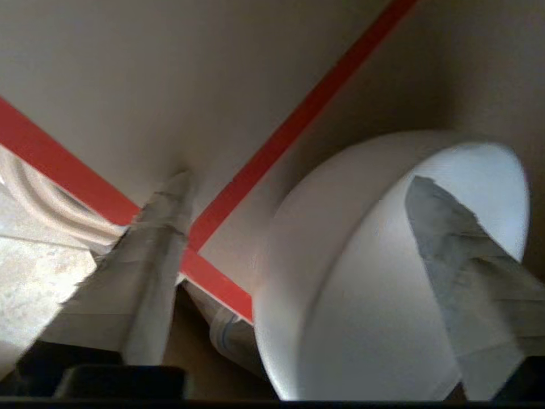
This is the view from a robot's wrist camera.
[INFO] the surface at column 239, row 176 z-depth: 13.6 centimetres
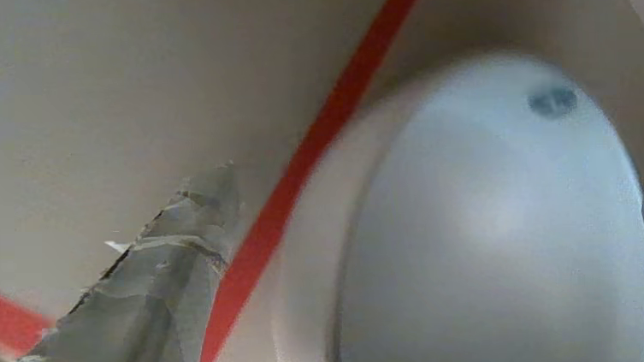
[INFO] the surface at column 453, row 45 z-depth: 18.6 centimetres
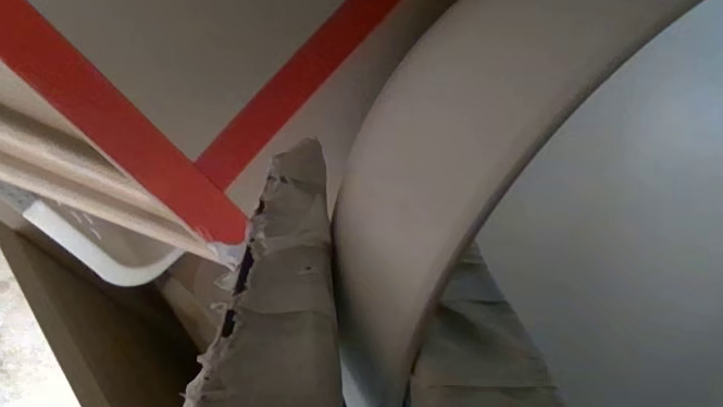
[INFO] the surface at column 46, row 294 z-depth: 43.0 centimetres
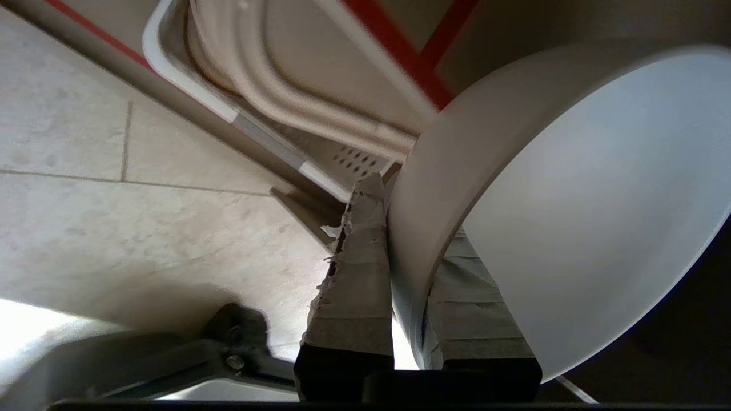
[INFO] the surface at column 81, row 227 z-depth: 51.2 centimetres
